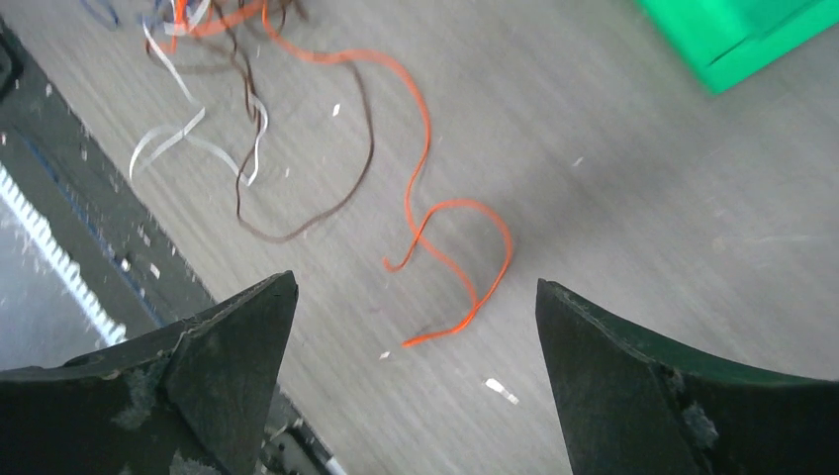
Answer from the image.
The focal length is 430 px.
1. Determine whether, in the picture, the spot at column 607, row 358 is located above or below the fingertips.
Below.
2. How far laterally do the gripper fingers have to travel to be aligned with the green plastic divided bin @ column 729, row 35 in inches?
6.0 inches right.
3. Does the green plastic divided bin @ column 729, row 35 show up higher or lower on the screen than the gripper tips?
Higher.
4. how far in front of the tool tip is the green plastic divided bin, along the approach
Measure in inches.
5.0 inches.
